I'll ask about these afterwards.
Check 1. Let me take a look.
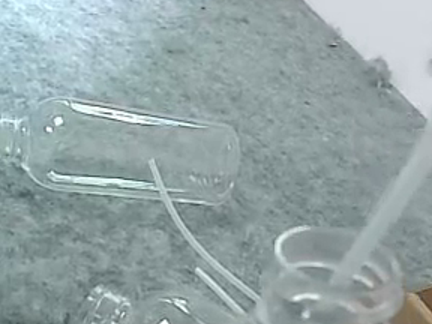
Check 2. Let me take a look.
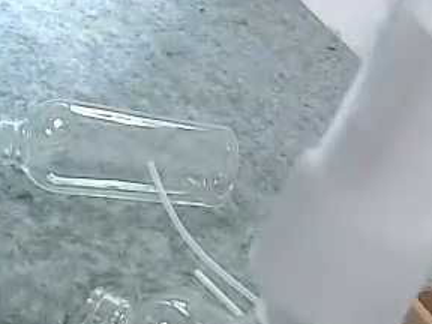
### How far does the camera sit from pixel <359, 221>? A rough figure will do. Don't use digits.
Eighty-nine millimetres

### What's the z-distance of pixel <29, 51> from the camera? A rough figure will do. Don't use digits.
Four hundred nine millimetres

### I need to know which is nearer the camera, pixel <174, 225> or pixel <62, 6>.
Pixel <174, 225>

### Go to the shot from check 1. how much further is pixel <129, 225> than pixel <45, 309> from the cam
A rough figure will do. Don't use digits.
Fifty-four millimetres

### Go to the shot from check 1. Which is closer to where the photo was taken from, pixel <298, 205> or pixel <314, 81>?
Pixel <298, 205>

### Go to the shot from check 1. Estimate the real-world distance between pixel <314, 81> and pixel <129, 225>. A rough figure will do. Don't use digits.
Two hundred fifty-nine millimetres

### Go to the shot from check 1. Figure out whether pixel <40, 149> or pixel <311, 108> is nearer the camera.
Pixel <40, 149>

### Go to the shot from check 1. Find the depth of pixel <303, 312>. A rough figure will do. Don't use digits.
One hundred twelve millimetres

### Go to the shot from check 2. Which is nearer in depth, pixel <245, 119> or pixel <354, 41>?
Pixel <245, 119>

